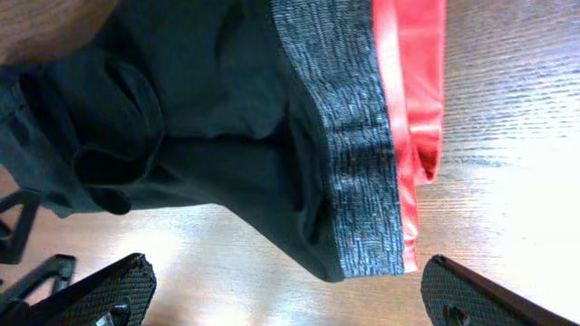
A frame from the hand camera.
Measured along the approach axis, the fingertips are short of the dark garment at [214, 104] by 106 mm.
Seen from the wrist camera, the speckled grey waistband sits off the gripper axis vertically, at 71 mm up.
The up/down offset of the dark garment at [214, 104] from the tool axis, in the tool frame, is 29 mm up.
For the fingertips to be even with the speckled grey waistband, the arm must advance 50 mm.
